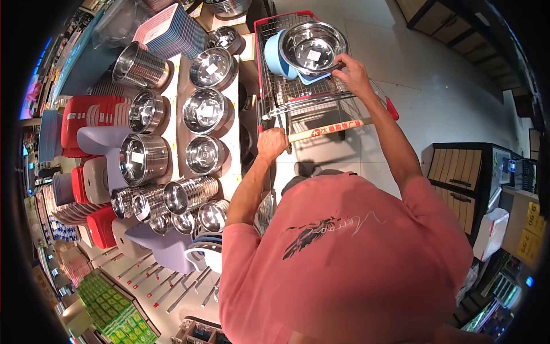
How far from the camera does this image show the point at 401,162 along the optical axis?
0.349 meters

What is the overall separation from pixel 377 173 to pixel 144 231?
177.3cm

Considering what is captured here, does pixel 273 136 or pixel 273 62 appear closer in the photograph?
pixel 273 136

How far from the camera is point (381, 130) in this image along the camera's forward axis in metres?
0.372

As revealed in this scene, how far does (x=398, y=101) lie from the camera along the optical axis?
4.313 feet

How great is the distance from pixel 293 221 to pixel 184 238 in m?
0.759

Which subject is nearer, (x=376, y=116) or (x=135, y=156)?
(x=376, y=116)

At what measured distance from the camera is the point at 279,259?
0.893ft

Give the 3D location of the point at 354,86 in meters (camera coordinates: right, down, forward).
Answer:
(0.175, -0.218, 0.366)

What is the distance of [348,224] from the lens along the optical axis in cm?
29.3

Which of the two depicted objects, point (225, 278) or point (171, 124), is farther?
point (171, 124)

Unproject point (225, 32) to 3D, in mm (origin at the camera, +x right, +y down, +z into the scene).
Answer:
(-296, -728, 630)

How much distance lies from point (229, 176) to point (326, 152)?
948 millimetres

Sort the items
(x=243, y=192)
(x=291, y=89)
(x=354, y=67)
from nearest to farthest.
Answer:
1. (x=354, y=67)
2. (x=243, y=192)
3. (x=291, y=89)

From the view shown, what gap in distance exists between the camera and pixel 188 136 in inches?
26.00

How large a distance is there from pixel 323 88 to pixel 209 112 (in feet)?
2.412

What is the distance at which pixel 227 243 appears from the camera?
34.8 centimetres

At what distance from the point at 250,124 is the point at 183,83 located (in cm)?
43.8

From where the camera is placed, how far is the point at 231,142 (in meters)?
0.720

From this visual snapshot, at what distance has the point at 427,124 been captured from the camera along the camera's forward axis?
132.0 cm

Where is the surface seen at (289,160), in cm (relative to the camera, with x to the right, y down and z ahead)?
(5.3, -12.7, 148.6)

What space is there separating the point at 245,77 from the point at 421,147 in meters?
1.690

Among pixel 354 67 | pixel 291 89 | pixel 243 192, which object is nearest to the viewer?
pixel 354 67
